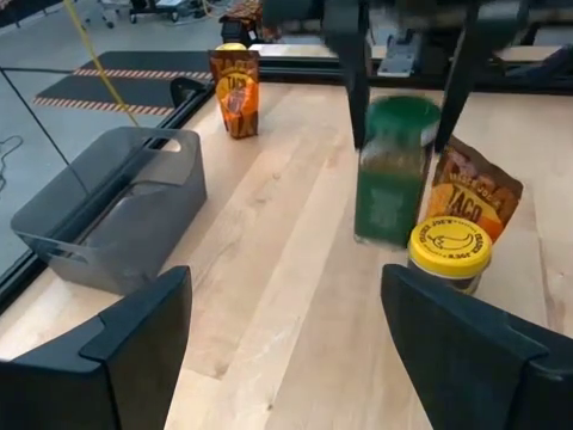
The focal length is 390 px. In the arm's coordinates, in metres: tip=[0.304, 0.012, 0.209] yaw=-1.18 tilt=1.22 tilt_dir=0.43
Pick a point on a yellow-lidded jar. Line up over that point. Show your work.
Yellow-lidded jar: at (449, 245)
Spot straight below the gripper: below the image
Gap right in the image ~ 0.110 m
Gap up in the image ~ 0.108 m
Image right, in the arm's axes = (cos(yaw), sin(yaw)) = (cos(-1.18), sin(-1.18)) = (0.381, -0.925)
Image up, in the arm's axes = (-sin(yaw), cos(yaw)) = (0.925, 0.381)
Move = gap right * image right + gap up * image up = 0.110 * (0.381, -0.925) + 0.108 * (0.925, 0.381) = (0.142, -0.061) m
Goal = tip + move = (0.304, 0.012) + (0.142, -0.061) = (0.446, -0.049) m
Length of the move = sqrt(0.142**2 + (-0.061)**2) = 0.155 m
Lined up to begin with (within 0.02 m)? 0.155 >= 0.02, so no
